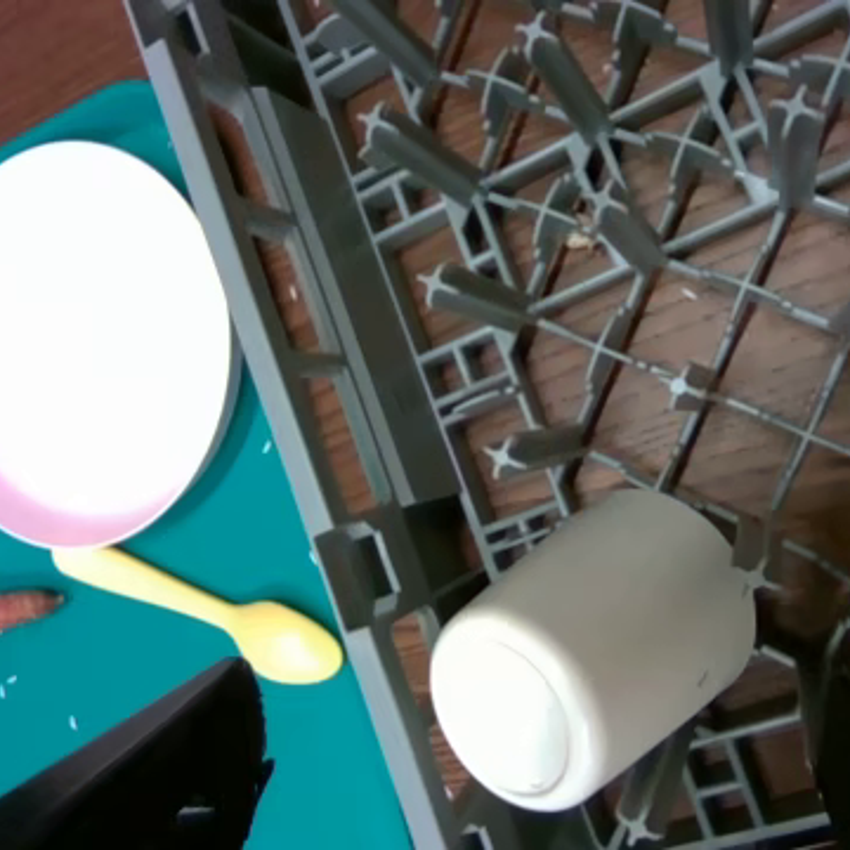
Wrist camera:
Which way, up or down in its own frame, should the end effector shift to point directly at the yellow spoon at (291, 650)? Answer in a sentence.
It's down.
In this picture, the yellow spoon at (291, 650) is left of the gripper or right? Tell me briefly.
From what I can see, left.
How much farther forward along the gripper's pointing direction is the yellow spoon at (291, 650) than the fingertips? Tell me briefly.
About 7 in.
